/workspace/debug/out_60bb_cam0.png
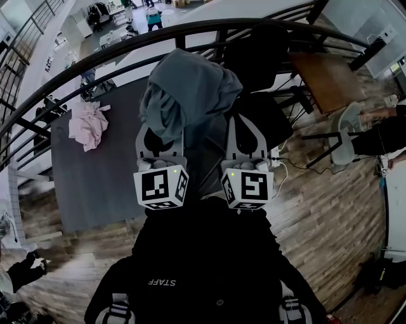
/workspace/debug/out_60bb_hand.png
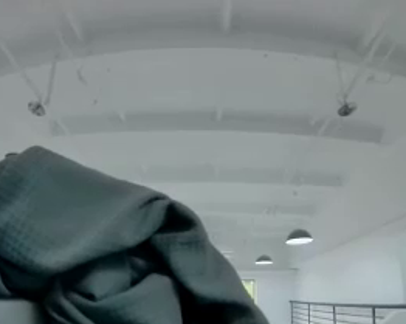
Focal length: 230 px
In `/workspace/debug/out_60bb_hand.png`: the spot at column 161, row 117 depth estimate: 3.49 m
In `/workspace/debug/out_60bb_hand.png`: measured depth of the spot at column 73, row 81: 2.78 m
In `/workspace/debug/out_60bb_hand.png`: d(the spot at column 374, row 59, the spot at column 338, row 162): 2.30 m
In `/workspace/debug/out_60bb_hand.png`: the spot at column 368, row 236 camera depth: 3.61 m
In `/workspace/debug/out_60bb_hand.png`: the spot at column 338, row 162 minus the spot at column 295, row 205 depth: -1.17 m
